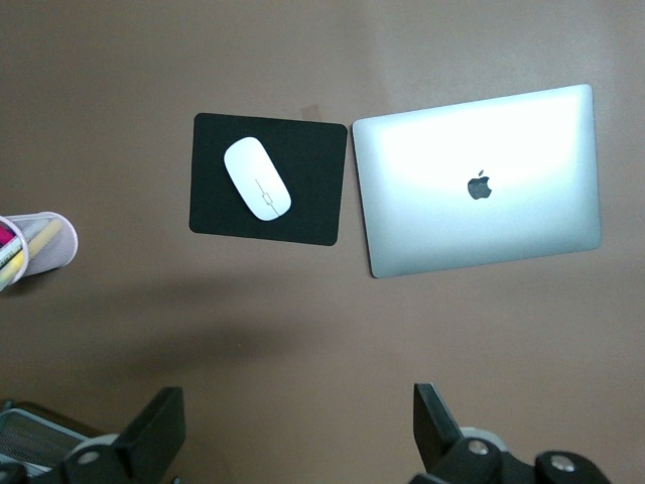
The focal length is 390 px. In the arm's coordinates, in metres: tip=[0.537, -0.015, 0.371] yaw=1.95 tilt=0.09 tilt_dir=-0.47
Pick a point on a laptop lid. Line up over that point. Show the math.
Laptop lid: pixel (480, 182)
Going straight down, the gripper lands at: (337, 250)
Offset right in the picture ≈ 0.188 m
Offset up in the picture ≈ 0.090 m
Picture right, in the arm's axes = (cos(yaw), sin(yaw)) = (cos(1.95), sin(1.95)) = (-0.370, 0.929)
Picture up, in the arm's axes = (-sin(yaw), cos(yaw)) = (-0.929, -0.370)
Move = offset right * picture right + offset up * picture up = 0.188 * (-0.370, 0.929) + 0.090 * (-0.929, -0.370) = (-0.153, 0.141) m
Target = tip + move = (0.537, -0.015) + (-0.153, 0.141) = (0.384, 0.126) m
Length of the move = sqrt((-0.153)^2 + 0.141^2) = 0.208 m
Already lined up (within 0.02 m)? 0.208 >= 0.02, so no
